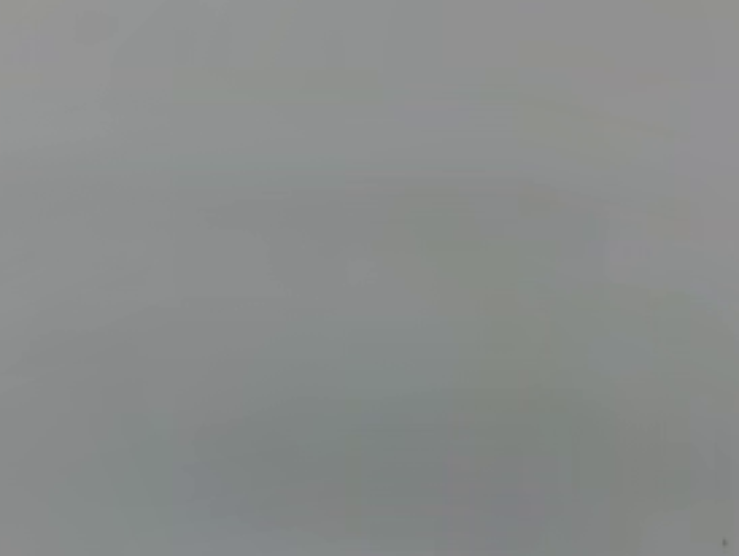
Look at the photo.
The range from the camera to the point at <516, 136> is 55.1 cm.
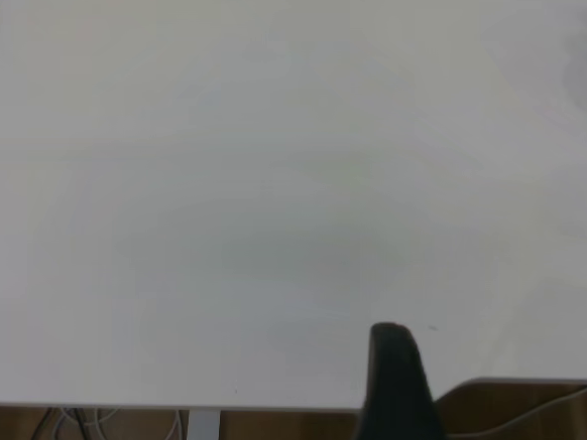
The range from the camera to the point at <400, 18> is 60.3 cm.
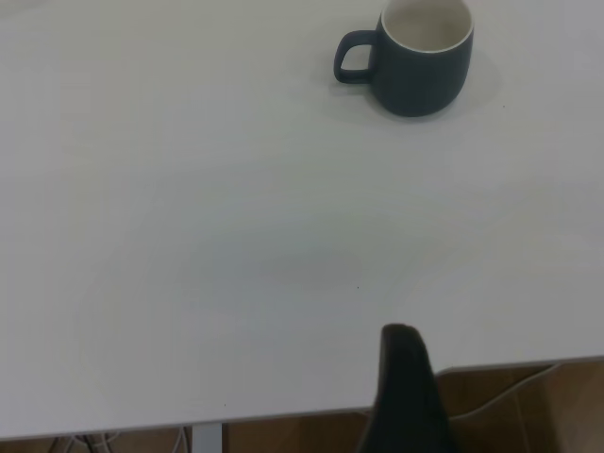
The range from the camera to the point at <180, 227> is 51.4 cm.
